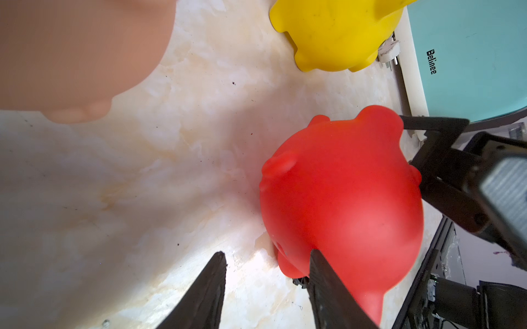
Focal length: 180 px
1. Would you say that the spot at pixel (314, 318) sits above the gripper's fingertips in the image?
no
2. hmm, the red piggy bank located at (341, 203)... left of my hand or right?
right
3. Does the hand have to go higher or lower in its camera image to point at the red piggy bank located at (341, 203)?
up
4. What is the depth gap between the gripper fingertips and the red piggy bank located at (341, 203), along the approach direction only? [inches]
0.4 in
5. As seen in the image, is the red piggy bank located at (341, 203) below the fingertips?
no
